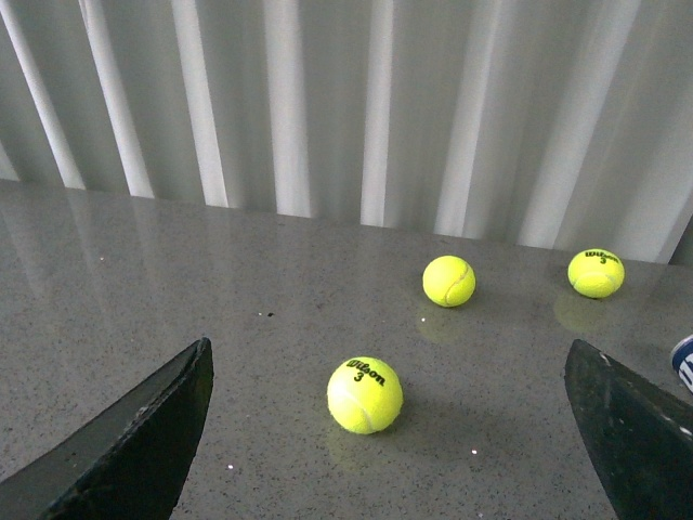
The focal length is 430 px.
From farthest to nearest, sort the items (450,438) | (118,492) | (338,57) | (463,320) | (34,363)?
(338,57) → (463,320) → (34,363) → (450,438) → (118,492)

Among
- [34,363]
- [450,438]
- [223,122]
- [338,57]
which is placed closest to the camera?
[450,438]

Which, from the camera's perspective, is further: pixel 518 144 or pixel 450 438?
pixel 518 144

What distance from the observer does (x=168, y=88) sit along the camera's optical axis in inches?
27.30

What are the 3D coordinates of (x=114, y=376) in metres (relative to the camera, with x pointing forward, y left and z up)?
(0.432, 0.233, -0.111)

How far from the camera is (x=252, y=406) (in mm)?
408

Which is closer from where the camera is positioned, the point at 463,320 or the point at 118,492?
the point at 118,492

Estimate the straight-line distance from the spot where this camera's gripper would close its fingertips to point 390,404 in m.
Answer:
0.284

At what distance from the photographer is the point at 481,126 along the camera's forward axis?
636 mm

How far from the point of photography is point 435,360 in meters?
0.474

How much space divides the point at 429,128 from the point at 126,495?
652 millimetres

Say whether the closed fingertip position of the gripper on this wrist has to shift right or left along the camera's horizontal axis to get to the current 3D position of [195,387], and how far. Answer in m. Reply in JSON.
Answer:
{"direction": "left", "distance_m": 0.040}

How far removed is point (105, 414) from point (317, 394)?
36.7 centimetres

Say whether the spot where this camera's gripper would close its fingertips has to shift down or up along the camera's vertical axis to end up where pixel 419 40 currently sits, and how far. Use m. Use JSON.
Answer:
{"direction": "up", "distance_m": 0.332}

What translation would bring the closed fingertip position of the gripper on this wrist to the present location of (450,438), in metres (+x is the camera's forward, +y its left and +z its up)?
(0.286, -0.086, -0.133)

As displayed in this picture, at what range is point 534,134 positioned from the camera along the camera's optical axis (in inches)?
24.79

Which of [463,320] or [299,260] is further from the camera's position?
[299,260]

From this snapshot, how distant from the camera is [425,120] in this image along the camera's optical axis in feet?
2.118

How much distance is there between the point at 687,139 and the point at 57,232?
0.951 meters

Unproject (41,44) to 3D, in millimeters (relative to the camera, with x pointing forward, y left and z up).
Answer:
(696, 495, 360)

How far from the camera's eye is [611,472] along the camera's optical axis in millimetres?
84

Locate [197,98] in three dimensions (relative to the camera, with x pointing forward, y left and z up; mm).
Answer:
(691, 238, 270)

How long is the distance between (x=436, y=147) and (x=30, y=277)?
60.2cm

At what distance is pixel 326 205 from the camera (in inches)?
29.42

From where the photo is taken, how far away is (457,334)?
20.24 inches

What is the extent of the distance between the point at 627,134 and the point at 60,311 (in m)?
0.786

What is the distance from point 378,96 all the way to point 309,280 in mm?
290
